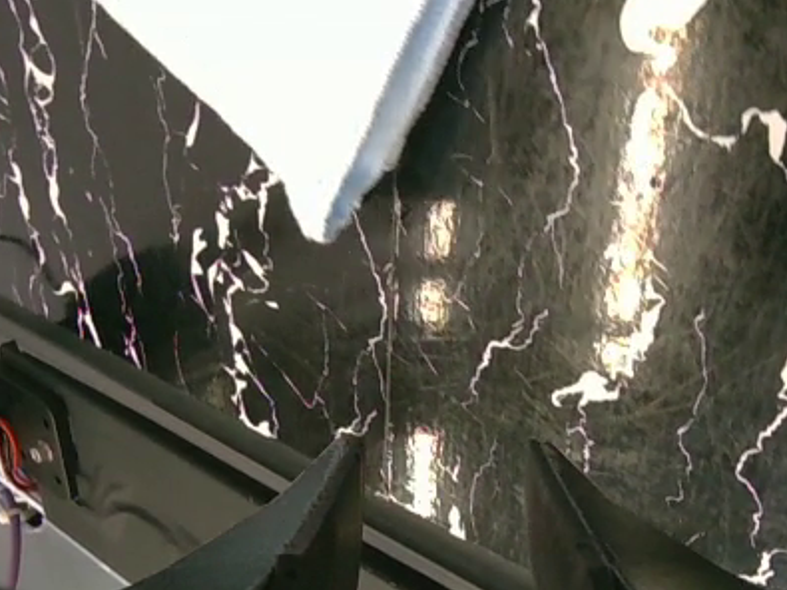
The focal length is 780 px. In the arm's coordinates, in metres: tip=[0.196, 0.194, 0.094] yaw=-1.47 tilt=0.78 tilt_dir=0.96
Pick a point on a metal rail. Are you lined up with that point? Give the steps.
Metal rail: pixel (106, 447)
Where the gripper would land, going straight down: (635, 329)
Error right in the image ≈ -0.301 m
Error up in the image ≈ -0.134 m
Image right, in the arm's axes = (cos(yaw), sin(yaw)) = (cos(-1.47), sin(-1.47)) = (0.101, -0.995)
Image up, in the arm's axes = (-sin(yaw), cos(yaw)) = (0.995, 0.101)
Move = error right × image right + error up × image up = -0.301 × (0.101, -0.995) + (-0.134) × (0.995, 0.101) = (-0.164, 0.286) m
Goal = tip + move = (0.196, 0.194) + (-0.164, 0.286) = (0.032, 0.480) m
Distance to move = √((-0.164)² + 0.286²) = 0.330 m
Lined up (within 0.02 m)? 0.330 ≥ 0.02, so no
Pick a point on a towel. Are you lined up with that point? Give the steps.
Towel: pixel (265, 8)
Where the gripper would land, going straight down: (635, 329)
Error right in the image ≈ -0.122 m
Error up in the image ≈ 0.083 m
Image right, in the arm's axes = (cos(yaw), sin(yaw)) = (cos(-1.47), sin(-1.47)) = (0.101, -0.995)
Image up, in the arm's axes = (-sin(yaw), cos(yaw)) = (0.995, 0.101)
Move = error right × image right + error up × image up = -0.122 × (0.101, -0.995) + 0.083 × (0.995, 0.101) = (0.070, 0.130) m
Goal = tip + move = (0.196, 0.194) + (0.070, 0.130) = (0.266, 0.324) m
Distance to move = √(0.070² + 0.130²) = 0.148 m
Lined up (within 0.02 m)? 0.148 ≥ 0.02, so no
